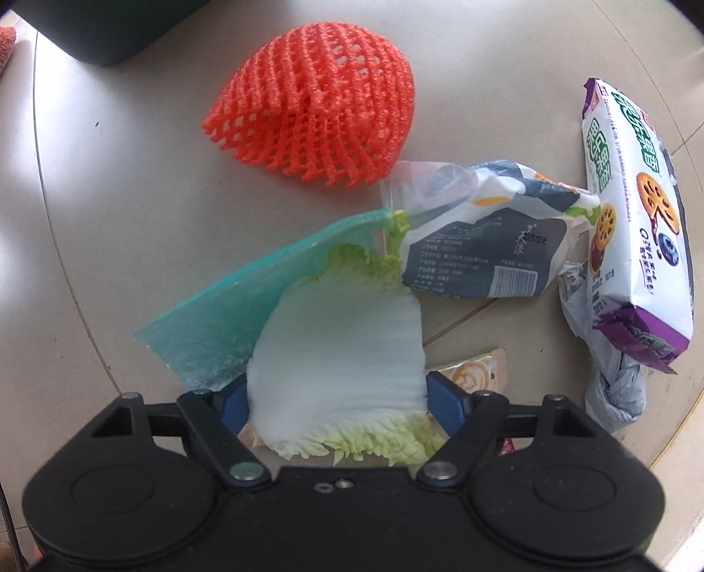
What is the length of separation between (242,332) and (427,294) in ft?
0.301

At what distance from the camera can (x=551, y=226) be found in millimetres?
133

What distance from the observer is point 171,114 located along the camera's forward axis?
0.148m

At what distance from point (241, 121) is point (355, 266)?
0.078 m

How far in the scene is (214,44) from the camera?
147mm

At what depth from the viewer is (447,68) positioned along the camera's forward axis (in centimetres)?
16.0

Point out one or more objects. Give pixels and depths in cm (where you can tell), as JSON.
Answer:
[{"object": "grey knotted bag", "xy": [616, 392], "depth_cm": 14.7}, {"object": "coffee sachet", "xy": [475, 374], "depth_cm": 16.3}, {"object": "teal foam sheet", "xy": [229, 299]}, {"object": "orange foam fruit net", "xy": [317, 115]}, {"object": "pale cabbage leaf", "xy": [339, 343], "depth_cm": 14.2}]

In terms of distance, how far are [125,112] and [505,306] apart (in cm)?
25.3

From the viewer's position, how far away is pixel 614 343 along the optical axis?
0.376 ft

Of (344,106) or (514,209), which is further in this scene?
(514,209)

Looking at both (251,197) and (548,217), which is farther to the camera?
(251,197)

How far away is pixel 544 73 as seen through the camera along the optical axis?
6.56 inches

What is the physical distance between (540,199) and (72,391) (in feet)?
0.900

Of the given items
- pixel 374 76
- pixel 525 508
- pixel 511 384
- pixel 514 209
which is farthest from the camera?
pixel 511 384

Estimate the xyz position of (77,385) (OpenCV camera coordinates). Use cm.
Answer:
(-16.6, 5.1, 15.1)

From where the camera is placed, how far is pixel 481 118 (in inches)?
6.43

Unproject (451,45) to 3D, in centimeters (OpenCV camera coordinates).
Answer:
(6.8, -16.6, 16.0)

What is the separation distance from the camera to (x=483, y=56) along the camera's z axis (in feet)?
0.532
